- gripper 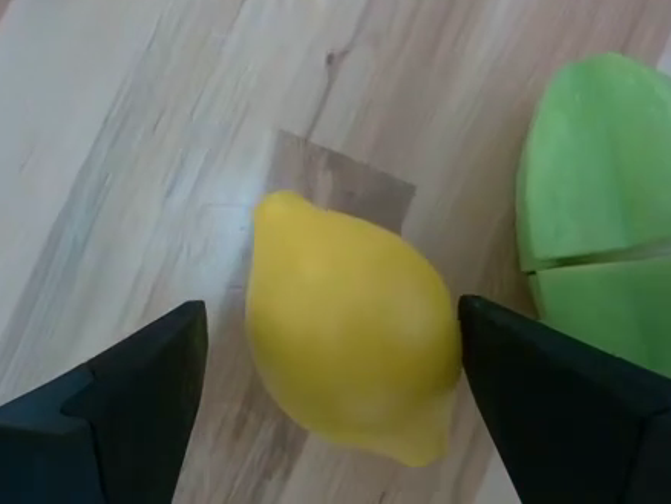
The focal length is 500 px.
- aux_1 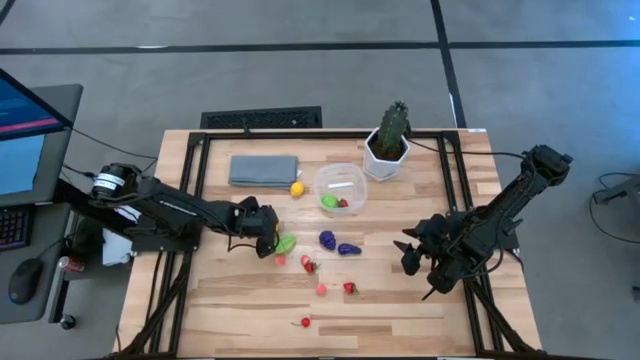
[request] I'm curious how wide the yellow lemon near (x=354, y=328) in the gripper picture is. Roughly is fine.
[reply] 5 cm
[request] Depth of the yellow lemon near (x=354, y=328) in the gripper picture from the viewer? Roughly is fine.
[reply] 10 cm
